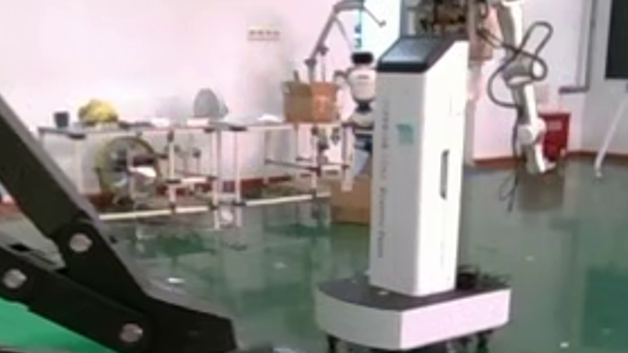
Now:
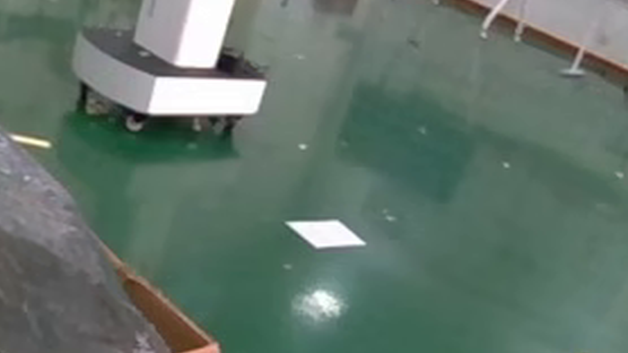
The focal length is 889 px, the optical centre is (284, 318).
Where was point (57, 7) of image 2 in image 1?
[285, 274]
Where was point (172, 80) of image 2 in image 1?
[418, 310]
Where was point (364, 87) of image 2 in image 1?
[595, 271]
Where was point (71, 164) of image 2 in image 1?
out of view
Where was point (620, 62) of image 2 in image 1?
out of view
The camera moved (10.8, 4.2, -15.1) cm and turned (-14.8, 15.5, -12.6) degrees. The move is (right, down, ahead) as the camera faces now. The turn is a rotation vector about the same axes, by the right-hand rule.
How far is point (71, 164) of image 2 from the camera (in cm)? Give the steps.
Match in image 1: out of view, so can't triangulate
Depth ≈ 293.4 cm
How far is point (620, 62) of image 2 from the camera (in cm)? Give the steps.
Match in image 1: out of view, so can't triangulate
Depth ≈ 636.1 cm
